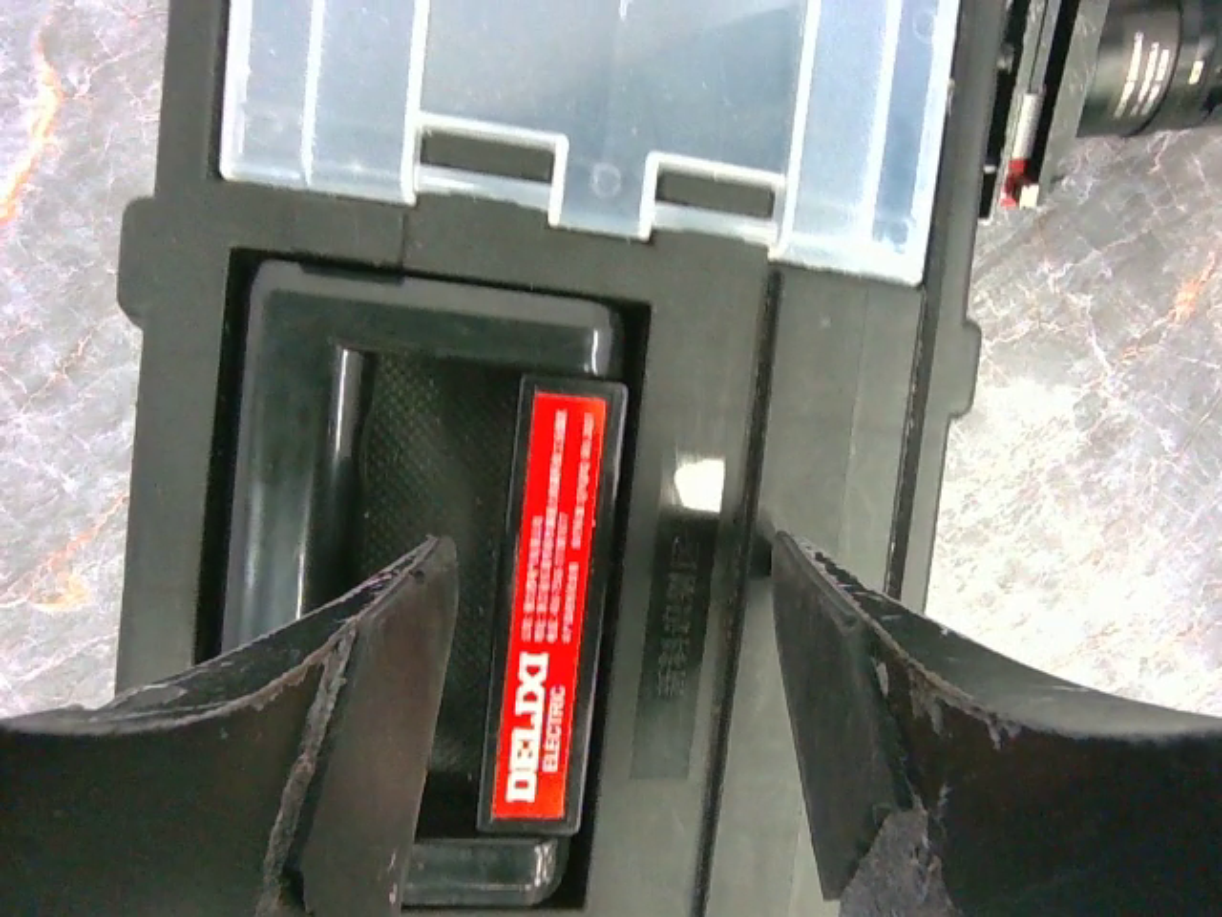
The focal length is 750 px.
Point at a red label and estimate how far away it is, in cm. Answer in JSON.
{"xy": [566, 421], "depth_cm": 14.5}
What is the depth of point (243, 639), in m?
0.140
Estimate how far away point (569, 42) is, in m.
0.140
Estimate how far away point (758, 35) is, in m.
0.145
